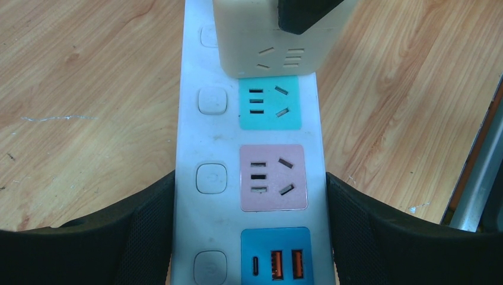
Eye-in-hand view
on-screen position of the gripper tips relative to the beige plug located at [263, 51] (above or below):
below
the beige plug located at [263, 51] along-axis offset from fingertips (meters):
0.029
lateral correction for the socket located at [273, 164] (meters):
right 0.010
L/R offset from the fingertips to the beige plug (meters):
right 0.003
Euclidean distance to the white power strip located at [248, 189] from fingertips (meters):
0.022
